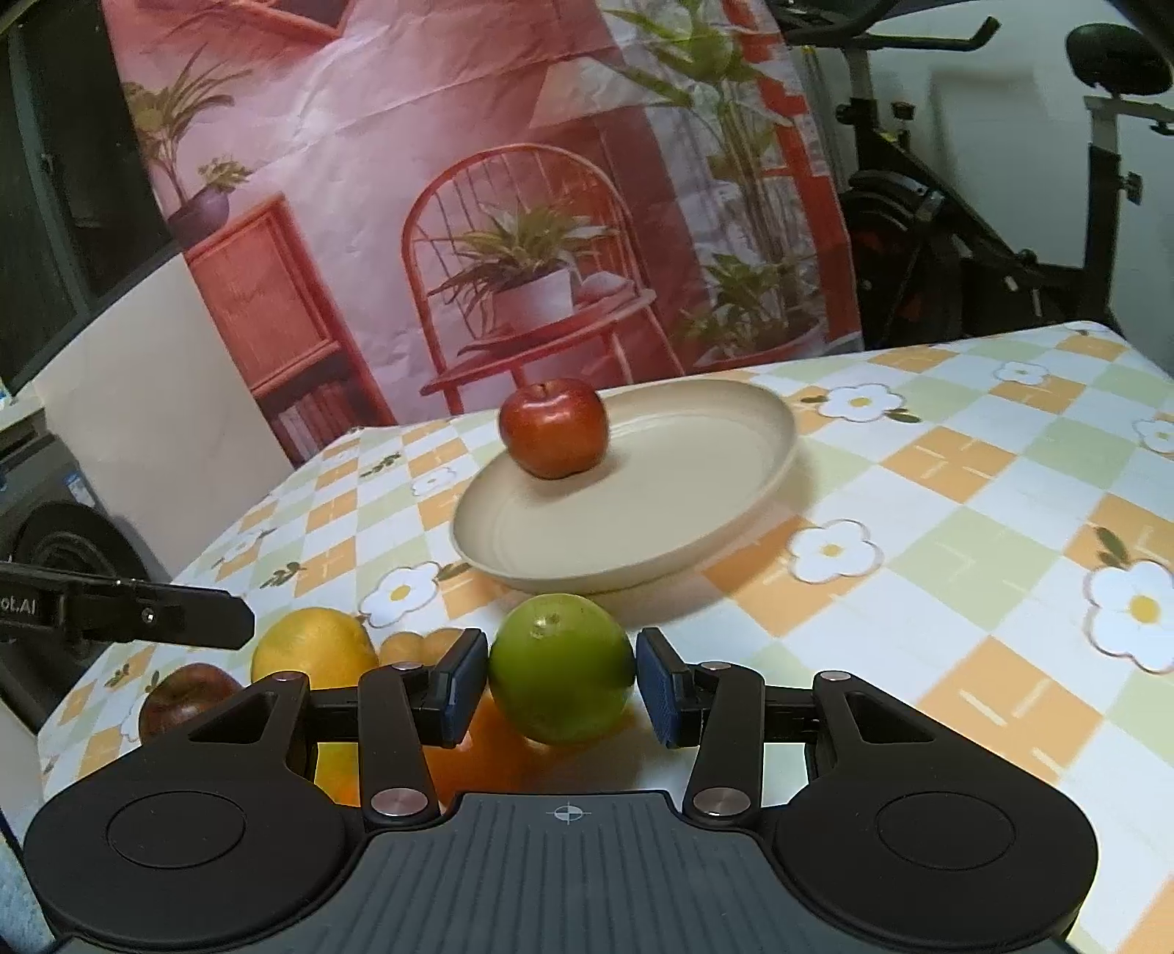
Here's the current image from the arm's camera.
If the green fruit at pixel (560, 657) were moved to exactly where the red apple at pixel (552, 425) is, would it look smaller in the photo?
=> yes
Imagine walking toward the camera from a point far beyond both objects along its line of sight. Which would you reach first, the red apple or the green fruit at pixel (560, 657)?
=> the red apple
